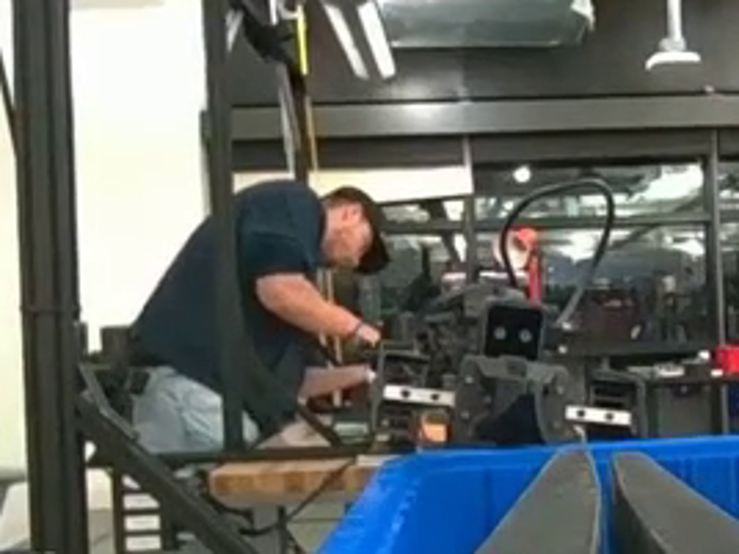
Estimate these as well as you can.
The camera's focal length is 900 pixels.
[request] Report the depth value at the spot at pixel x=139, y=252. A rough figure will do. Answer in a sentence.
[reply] The range from the camera to the spot at pixel x=139, y=252 is 151 in.
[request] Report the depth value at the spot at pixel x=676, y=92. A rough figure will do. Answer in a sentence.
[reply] The range from the camera to the spot at pixel x=676, y=92 is 207 in.
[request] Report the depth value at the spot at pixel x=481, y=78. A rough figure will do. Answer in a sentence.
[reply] The range from the camera to the spot at pixel x=481, y=78 is 217 in.
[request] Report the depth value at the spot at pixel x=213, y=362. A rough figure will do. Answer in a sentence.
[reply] The range from the camera to the spot at pixel x=213, y=362 is 83 in.
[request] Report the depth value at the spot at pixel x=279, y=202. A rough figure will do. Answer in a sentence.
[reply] The range from the camera to the spot at pixel x=279, y=202 is 86 in.
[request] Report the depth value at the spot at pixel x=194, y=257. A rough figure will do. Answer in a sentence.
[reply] The range from the camera to the spot at pixel x=194, y=257 is 87 in.
